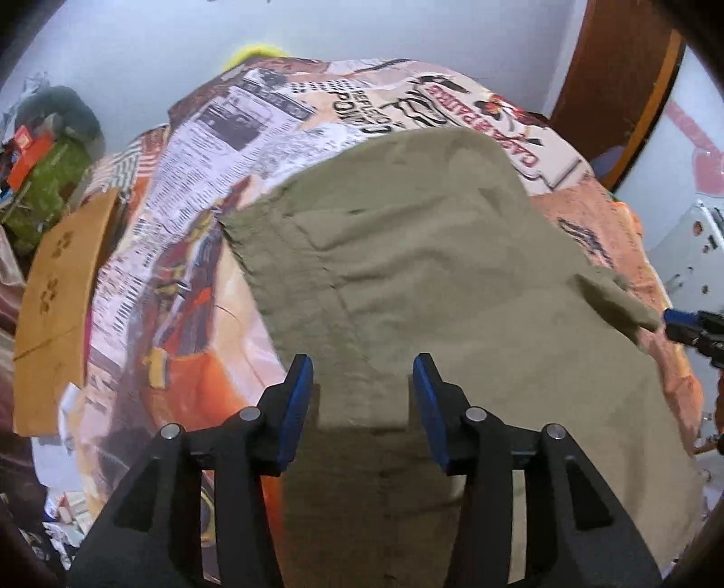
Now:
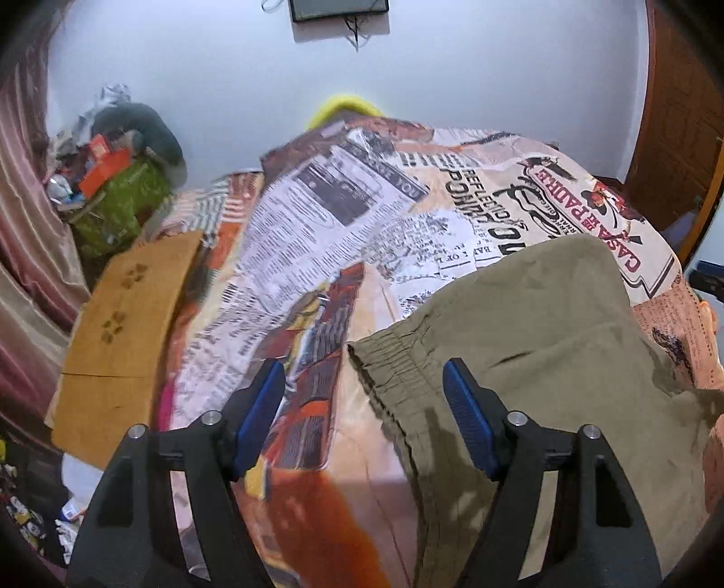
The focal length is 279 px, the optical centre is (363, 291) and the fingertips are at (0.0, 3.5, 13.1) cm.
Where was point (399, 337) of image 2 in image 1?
[259, 207]
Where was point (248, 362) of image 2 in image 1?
[150, 271]
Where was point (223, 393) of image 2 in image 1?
[130, 302]
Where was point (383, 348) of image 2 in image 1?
[243, 216]
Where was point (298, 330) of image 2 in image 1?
[193, 240]
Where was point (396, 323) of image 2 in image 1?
[258, 198]
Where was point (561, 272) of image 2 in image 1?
[431, 152]
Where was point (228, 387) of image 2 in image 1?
[134, 296]
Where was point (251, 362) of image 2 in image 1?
[152, 271]
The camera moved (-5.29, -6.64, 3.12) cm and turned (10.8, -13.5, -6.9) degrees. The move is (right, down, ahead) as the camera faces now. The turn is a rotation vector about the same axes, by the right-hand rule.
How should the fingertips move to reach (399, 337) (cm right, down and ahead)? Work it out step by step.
Match in image 1: (259, 207)
Lens distortion: too large to triangulate
Estimated depth: about 20.3 cm
Right of the camera = (x - centre x) * depth / focal length = (399 - 363) * 20.3 / 279 = 2.6 cm
Down from the camera = (y - centre y) * depth / focal length = (337 - 291) * 20.3 / 279 = 3.3 cm
From the fingertips = (right, down, depth) - fingertips = (2.6, 3.3, 20.3) - (0.0, 3.5, 13.1) = (2.6, -0.2, 7.2) cm
Between the fingers? no
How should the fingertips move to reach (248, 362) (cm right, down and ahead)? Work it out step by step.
Match in image 1: (150, 271)
Lens distortion: too large to triangulate
Estimated depth: about 25.4 cm
Right of the camera: about -11.5 cm
Down from the camera: about 7.0 cm
From the fingertips = (right, down, depth) - fingertips = (-11.5, 7.0, 25.4) - (0.0, 3.5, 13.1) = (-11.5, 3.5, 12.3) cm
Between the fingers? no
